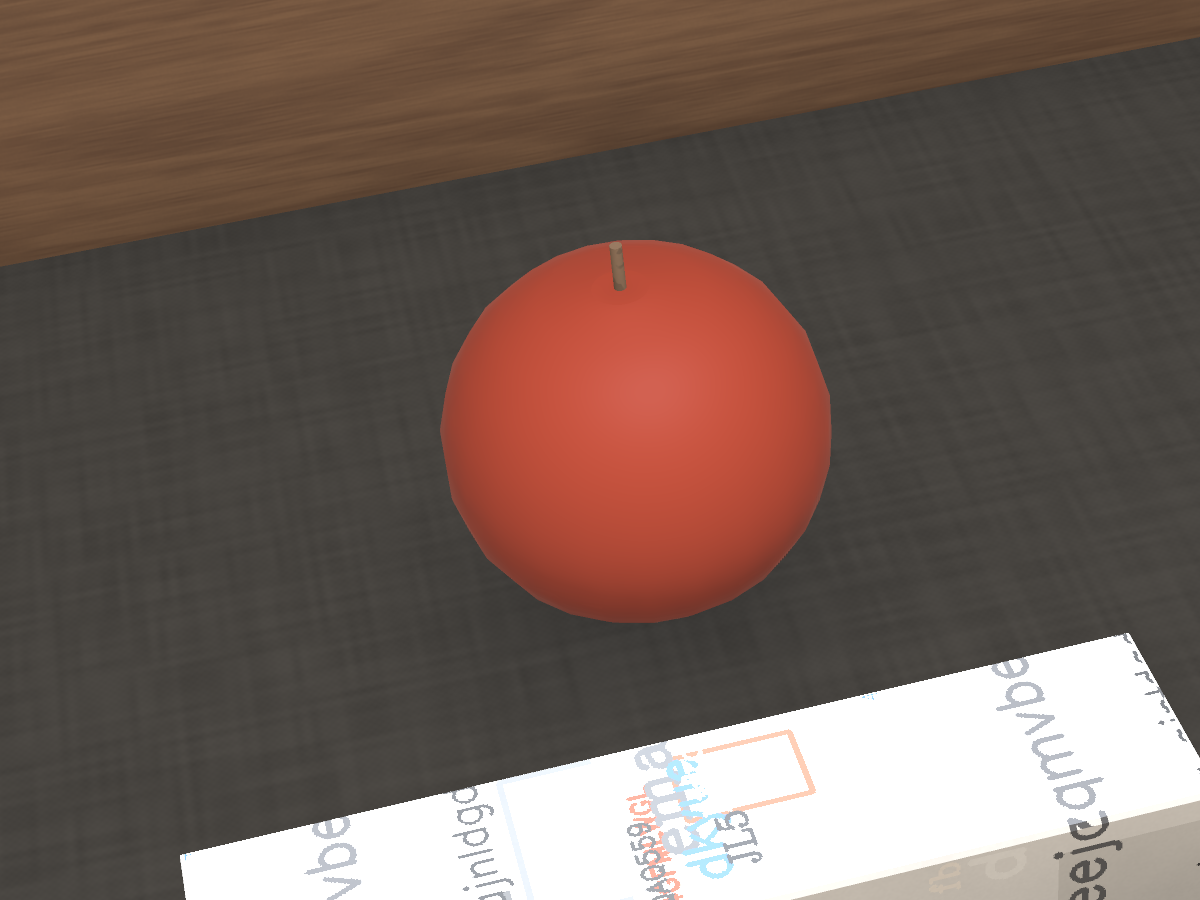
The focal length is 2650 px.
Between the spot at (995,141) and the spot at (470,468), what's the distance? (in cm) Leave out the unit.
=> 21.8
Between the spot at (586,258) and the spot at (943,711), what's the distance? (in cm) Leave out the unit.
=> 12.3
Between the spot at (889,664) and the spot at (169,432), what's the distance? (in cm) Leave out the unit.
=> 18.6
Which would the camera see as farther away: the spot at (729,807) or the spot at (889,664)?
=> spot at (889,664)
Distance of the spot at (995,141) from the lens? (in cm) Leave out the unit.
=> 68.3
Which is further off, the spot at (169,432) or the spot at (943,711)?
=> spot at (169,432)
